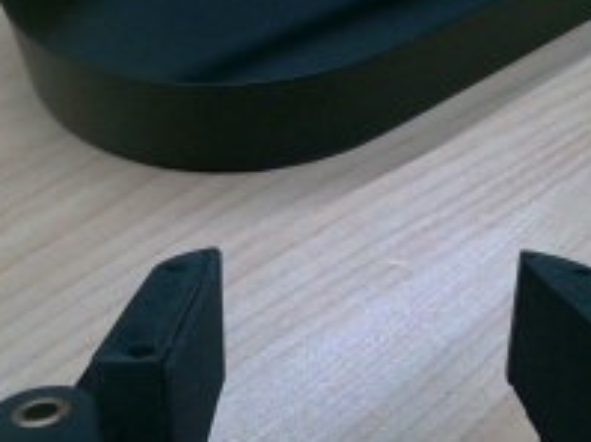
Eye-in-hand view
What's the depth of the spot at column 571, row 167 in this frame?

~18.9 cm.

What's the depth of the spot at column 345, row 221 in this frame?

~17.8 cm.

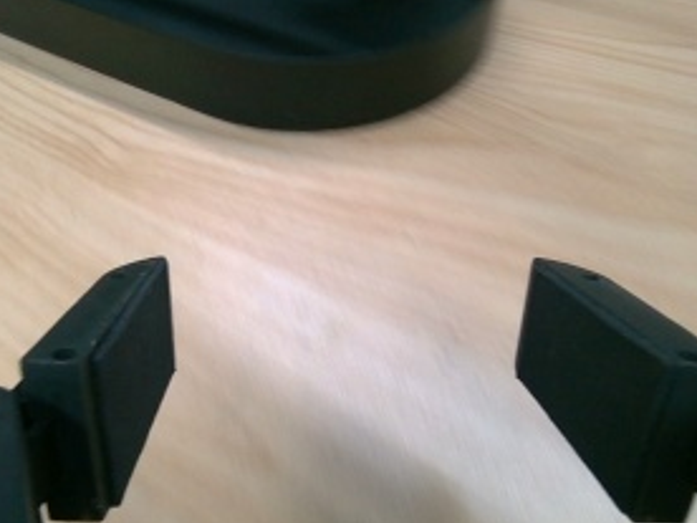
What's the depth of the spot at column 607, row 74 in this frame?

~22.4 cm.

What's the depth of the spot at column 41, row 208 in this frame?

~17.7 cm.

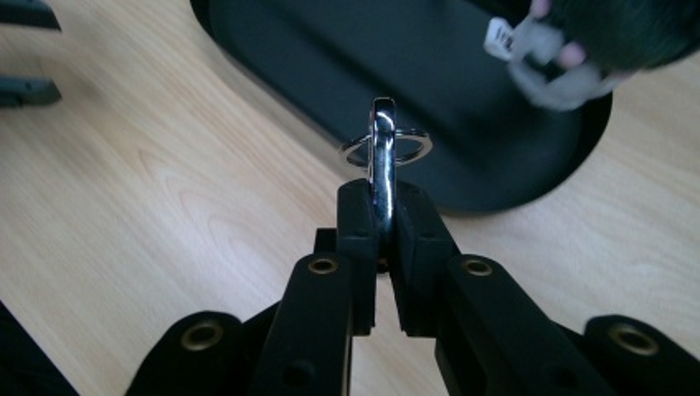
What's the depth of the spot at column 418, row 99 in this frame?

~24.2 cm.

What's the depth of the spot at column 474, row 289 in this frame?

~6.5 cm.

